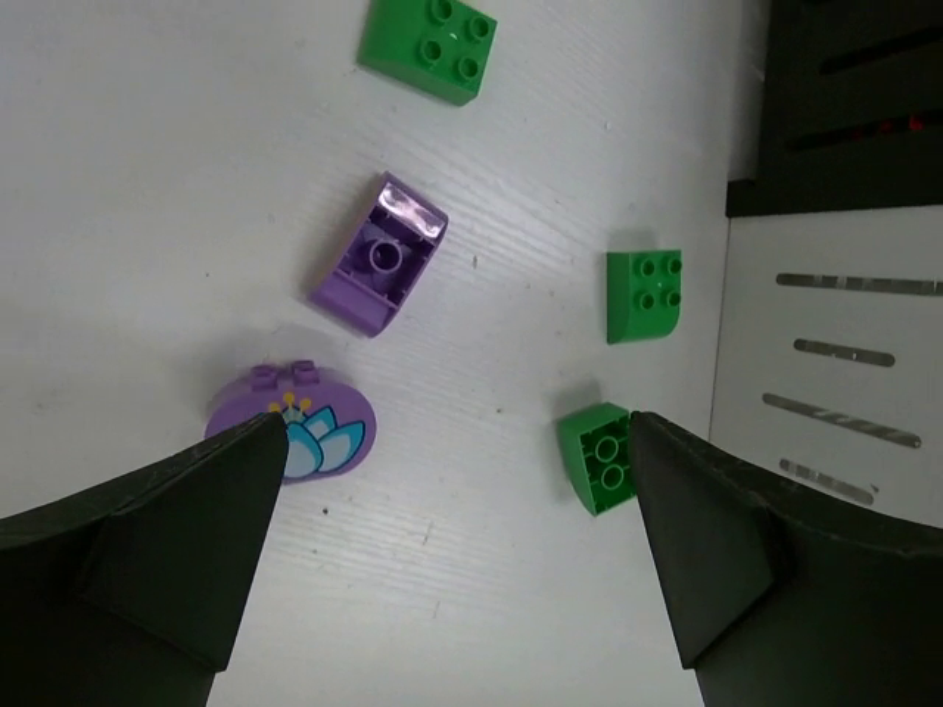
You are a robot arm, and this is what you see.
Would lining up on the green lego at (430, 44) mean heading right?
Answer: no
Tool tip moves 10cm along its heading. Still short of the green lego at (430, 44) afterwards?
Answer: yes
